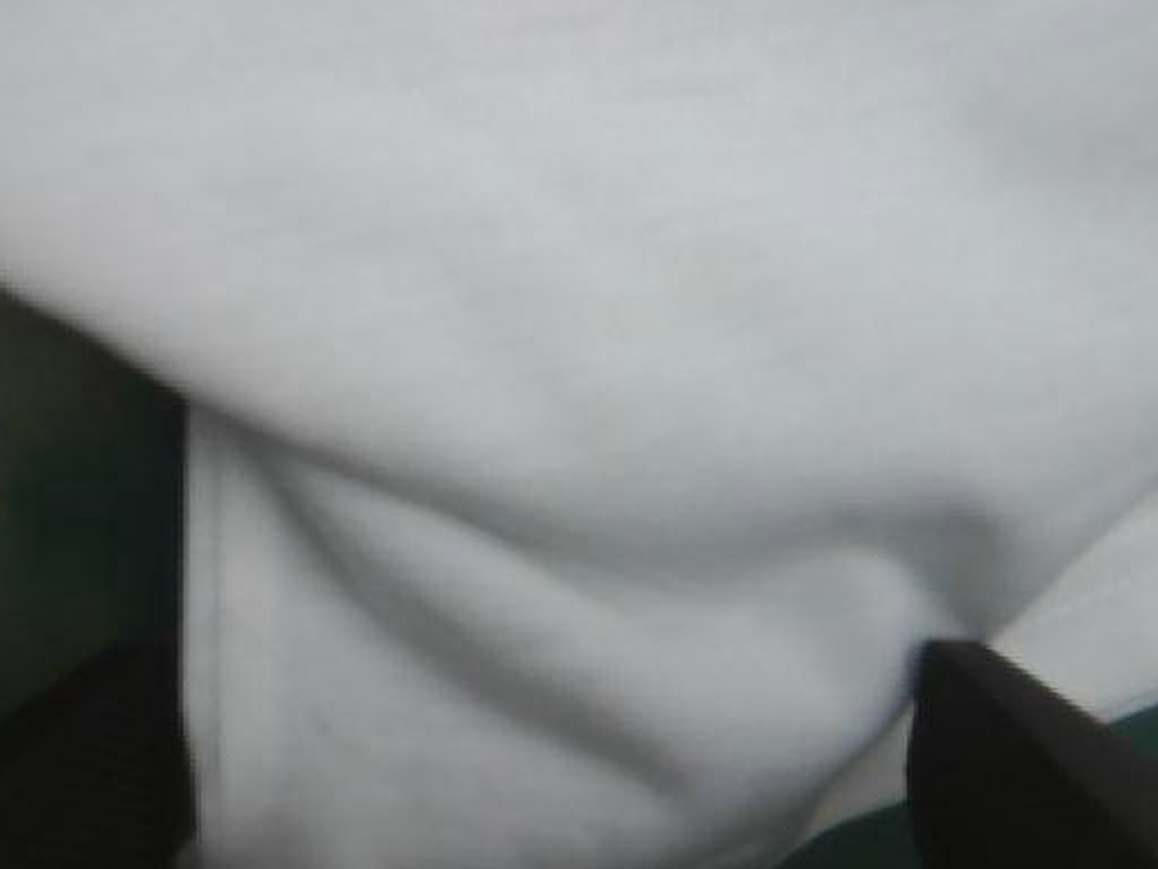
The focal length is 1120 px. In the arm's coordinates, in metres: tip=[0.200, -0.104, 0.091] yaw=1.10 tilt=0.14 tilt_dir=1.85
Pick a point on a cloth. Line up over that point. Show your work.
Cloth: at (670, 333)
Spot straight below the gripper: (557, 720)
Offset right in the picture ~ 0.011 m
Offset up in the picture ~ 0.043 m
Picture right, in the arm's axes = (cos(yaw), sin(yaw)) = (cos(1.10), sin(1.10)) = (0.454, 0.891)
Picture up, in the arm's axes = (-sin(yaw), cos(yaw)) = (-0.891, 0.454)
Move = offset right * picture right + offset up * picture up = 0.011 * (0.454, 0.891) + 0.043 * (-0.891, 0.454) = (-0.033, 0.029) m
Target = tip + move = (0.200, -0.104) + (-0.033, 0.029) = (0.167, -0.075) m
Length of the move = sqrt((-0.033)**2 + 0.029**2) = 0.044 m
Already lined up (within 0.02 m)? 0.044 >= 0.02, so no
